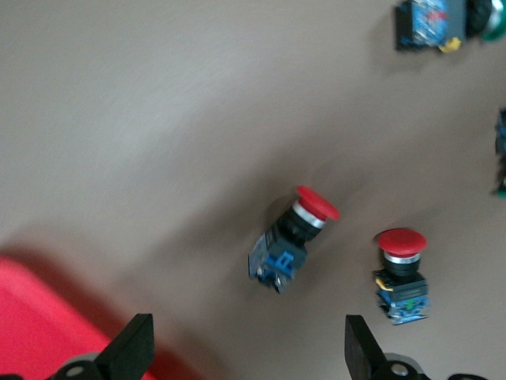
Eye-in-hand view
Would pushing the red-capped button at pixel <403, 242> toward the gripper mean moving it leftward in the camera's view?
A: no
B: yes
Answer:
B
To find the red-capped button at pixel <403, 242> in a copy of this photo flipped top-to-bottom, should you look on the right or left?
A: right
B: left
Answer:
A
Would the horizontal pixel coordinate of the centre be larger than that of the shallow red plastic tray at pixel <43, 331>?
A: no
B: yes
Answer:
B
